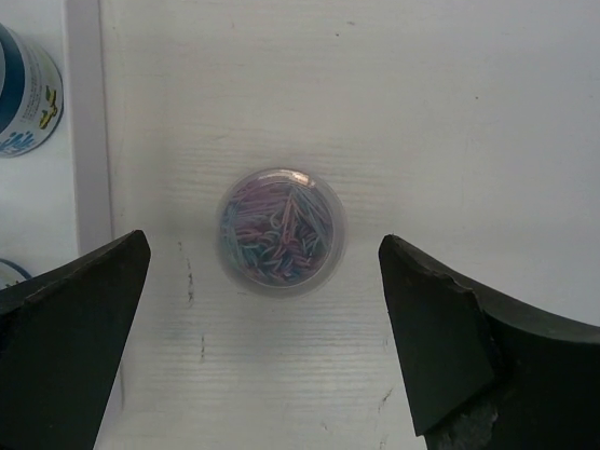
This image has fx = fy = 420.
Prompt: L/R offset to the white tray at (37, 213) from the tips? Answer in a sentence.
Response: The TCP must translate sideways to align with the white tray at (37, 213), by 12.3 cm left.

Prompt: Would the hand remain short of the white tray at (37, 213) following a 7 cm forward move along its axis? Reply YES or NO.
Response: NO

